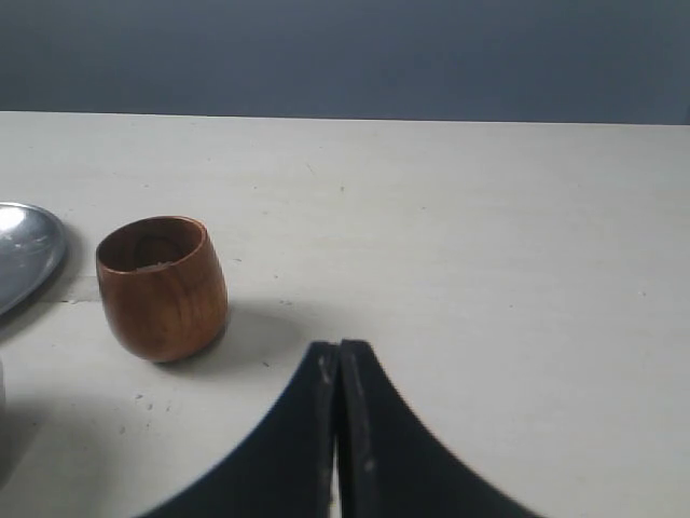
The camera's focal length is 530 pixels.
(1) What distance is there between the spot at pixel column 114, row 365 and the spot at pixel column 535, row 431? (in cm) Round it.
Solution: 27cm
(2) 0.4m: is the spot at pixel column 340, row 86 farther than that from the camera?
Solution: yes
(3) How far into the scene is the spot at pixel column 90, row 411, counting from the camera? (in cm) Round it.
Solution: 32cm
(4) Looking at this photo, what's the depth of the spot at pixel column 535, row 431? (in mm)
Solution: 303mm
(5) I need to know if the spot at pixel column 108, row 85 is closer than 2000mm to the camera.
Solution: yes
